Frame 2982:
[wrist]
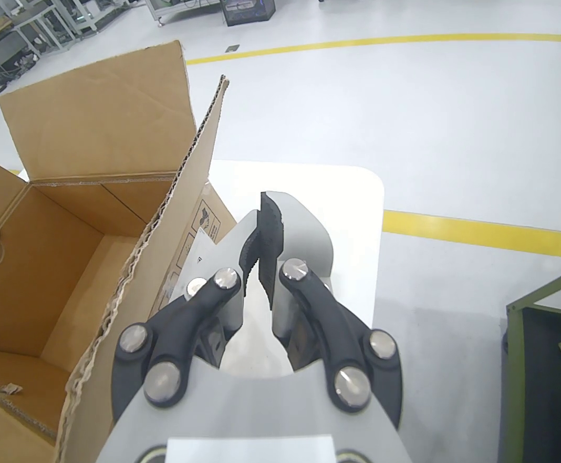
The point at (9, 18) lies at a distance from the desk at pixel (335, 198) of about 5.65 metres.
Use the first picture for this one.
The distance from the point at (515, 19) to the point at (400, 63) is 0.97 metres.
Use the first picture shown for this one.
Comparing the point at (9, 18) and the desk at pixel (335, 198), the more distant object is the point at (9, 18).
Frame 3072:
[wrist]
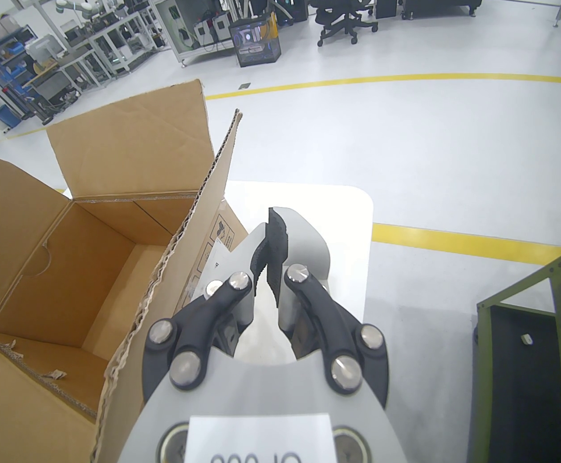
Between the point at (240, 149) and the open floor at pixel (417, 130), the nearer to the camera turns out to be the open floor at pixel (417, 130).
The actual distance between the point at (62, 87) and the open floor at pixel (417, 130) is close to 5.86 metres.
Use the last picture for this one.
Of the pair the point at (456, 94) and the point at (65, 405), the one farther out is the point at (456, 94).
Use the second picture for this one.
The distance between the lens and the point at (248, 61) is 2.36 metres.
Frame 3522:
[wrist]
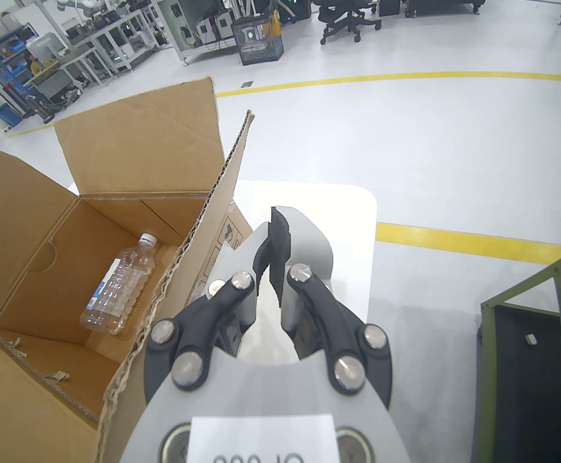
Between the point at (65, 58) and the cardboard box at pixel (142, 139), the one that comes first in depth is the cardboard box at pixel (142, 139).
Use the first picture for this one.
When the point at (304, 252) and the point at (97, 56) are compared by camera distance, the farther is the point at (97, 56).
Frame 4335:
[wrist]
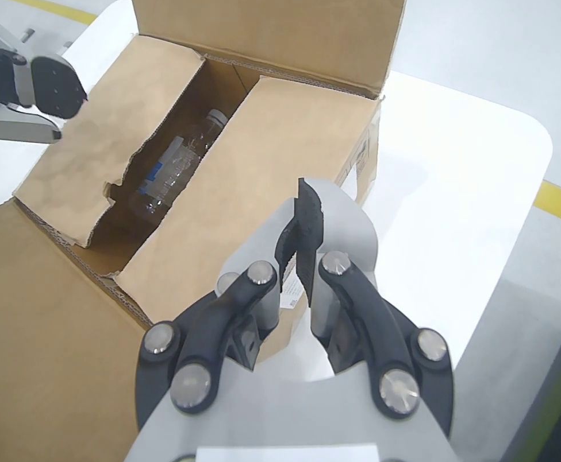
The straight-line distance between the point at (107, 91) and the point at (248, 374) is 0.35 metres.
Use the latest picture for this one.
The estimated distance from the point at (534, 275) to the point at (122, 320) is 1.02 metres.
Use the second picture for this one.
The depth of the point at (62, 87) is 3.46 metres.
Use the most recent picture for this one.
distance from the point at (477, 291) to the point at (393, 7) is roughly 0.28 metres
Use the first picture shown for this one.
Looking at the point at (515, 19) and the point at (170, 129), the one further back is the point at (515, 19).
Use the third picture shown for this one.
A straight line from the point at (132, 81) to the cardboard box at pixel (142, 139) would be 4.41 metres long.
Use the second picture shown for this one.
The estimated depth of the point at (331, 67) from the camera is 1.96 metres.
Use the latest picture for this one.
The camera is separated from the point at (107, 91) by 0.30 metres.
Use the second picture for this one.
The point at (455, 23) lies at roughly 2.02 metres from the camera.
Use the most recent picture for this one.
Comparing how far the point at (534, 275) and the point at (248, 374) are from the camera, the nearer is the point at (248, 374).
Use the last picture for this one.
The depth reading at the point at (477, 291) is 0.28 metres.
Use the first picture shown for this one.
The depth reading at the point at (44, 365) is 0.33 metres.
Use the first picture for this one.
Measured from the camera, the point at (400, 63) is 1.49 metres away.
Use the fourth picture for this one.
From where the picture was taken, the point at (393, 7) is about 0.16 metres away.
